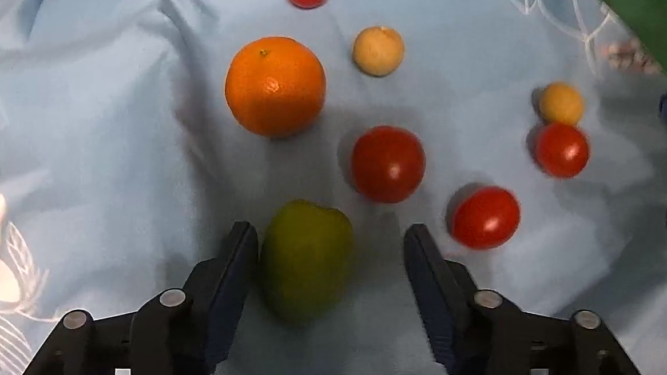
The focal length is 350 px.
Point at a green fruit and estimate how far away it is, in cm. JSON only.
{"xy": [306, 258], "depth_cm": 10.8}
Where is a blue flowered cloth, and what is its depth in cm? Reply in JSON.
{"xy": [105, 47], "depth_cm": 14.9}
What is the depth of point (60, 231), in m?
0.131
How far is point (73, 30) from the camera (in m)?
0.169
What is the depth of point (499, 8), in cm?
22.0
